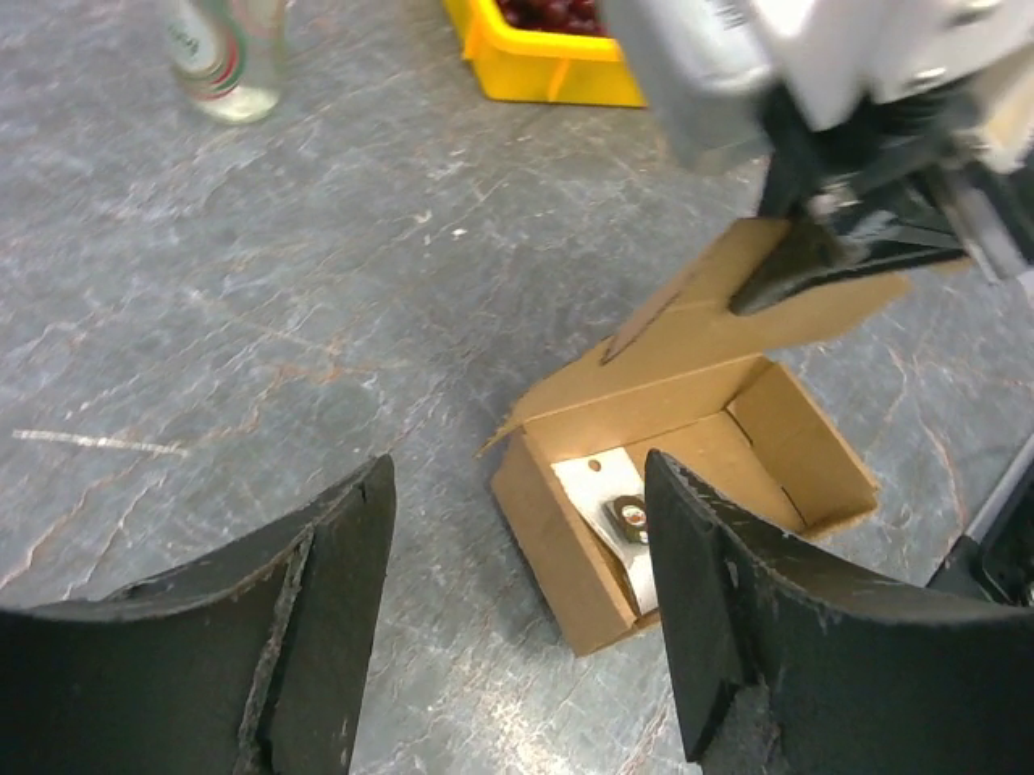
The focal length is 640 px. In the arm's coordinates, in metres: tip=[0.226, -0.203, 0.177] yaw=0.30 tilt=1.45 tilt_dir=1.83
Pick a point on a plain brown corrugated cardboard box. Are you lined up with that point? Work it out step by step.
Plain brown corrugated cardboard box: pixel (687, 386)
Going straight down, the gripper lands at: (415, 628)
Gap right in the picture ≈ 0.122 m
Gap up in the picture ≈ 0.115 m
Picture right, in the arm's axes = (cos(yaw), sin(yaw)) = (cos(0.30), sin(0.30)) = (0.955, 0.296)
Picture up, in the arm's axes = (-sin(yaw), cos(yaw)) = (-0.296, 0.955)
Move = gap right × picture right + gap up × picture up = 0.122 × (0.955, 0.296) + 0.115 × (-0.296, 0.955) = (0.082, 0.146) m
Target = tip + move = (0.226, -0.203) + (0.082, 0.146) = (0.308, -0.057) m
Distance to move = √(0.082² + 0.146²) = 0.167 m
Lined up (within 0.02 m)? 0.167 ≥ 0.02, so no
